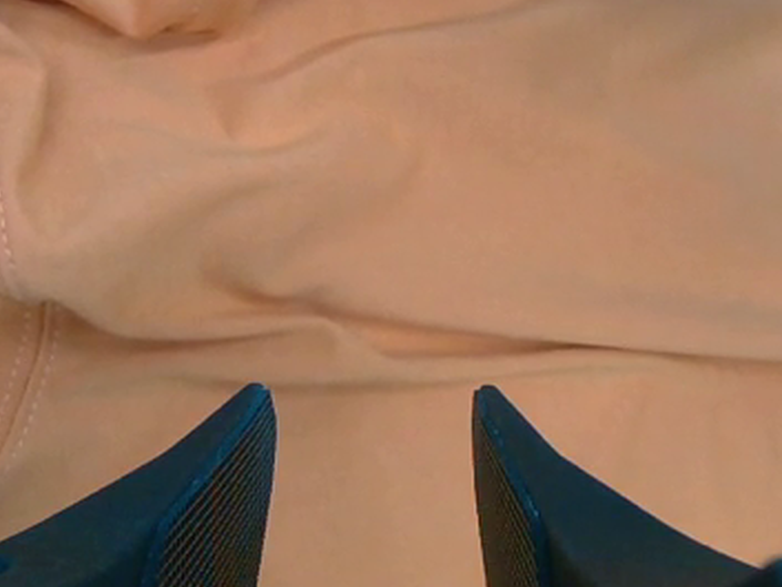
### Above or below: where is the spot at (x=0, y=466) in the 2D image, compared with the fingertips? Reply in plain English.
The spot at (x=0, y=466) appears below the fingertips in the 2D image.

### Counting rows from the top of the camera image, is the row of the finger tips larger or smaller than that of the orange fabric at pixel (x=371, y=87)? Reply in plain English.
The row number is larger for the finger tips.

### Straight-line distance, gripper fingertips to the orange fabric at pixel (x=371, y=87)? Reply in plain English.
Measured from the fingertips, the orange fabric is 128 mm away.

